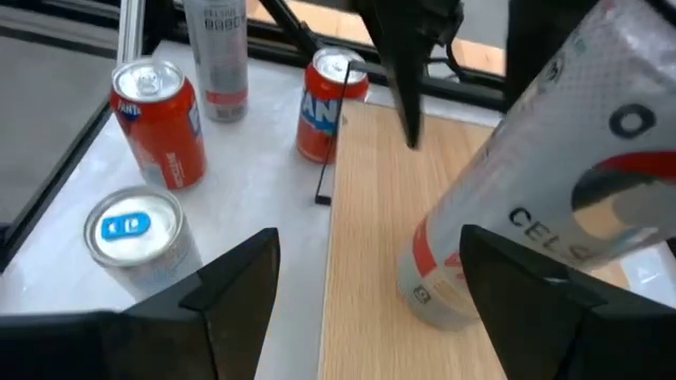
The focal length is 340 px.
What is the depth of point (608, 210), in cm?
8.9
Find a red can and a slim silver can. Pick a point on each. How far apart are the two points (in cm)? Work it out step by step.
Red can: pixel (153, 103), depth ≈ 26.4 cm
Slim silver can: pixel (139, 241), depth ≈ 19.0 cm
Gap across the image ≈ 10.0 cm
Depth gap = 26.4 − 19.0 = 7.4 cm
Distance = √(gap across the image² + depth gap²) = √(10.0² + 7.4²) = 12.4 cm
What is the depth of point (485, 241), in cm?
9.3
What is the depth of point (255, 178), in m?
0.386
